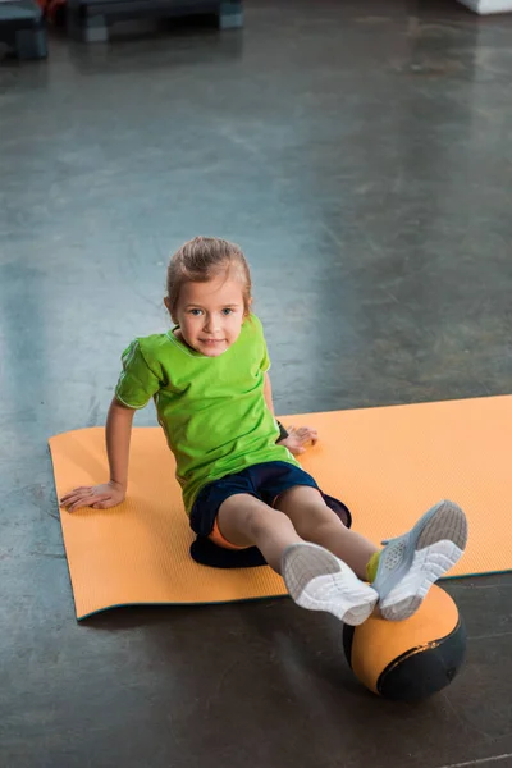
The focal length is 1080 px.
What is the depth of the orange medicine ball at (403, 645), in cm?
194.5
